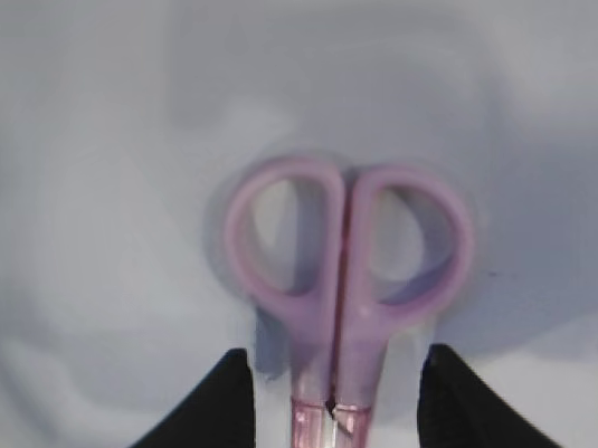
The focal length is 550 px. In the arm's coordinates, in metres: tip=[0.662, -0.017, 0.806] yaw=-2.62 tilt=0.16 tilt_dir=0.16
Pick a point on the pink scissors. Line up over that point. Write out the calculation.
Pink scissors: at (339, 329)
Spot straight below the gripper: (334, 352)
Gap right in the image ≈ 0.001 m
Gap up in the image ≈ 0.005 m
Image right, in the arm's axes = (cos(yaw), sin(yaw)) = (cos(-2.62), sin(-2.62)) = (-0.867, -0.498)
Image up, in the arm's axes = (-sin(yaw), cos(yaw)) = (0.498, -0.867)
Move = gap right · image right + gap up · image up = 0.001 · (-0.867, -0.498) + 0.005 · (0.498, -0.867) = (0.002, -0.005) m
Target = tip + move = (0.662, -0.017) + (0.002, -0.005) = (0.664, -0.022) m
Distance to move = √(0.002² + (-0.005)²) = 0.005 m
Lined up before moving (within 0.02 m)? 0.005 < 0.02, so yes
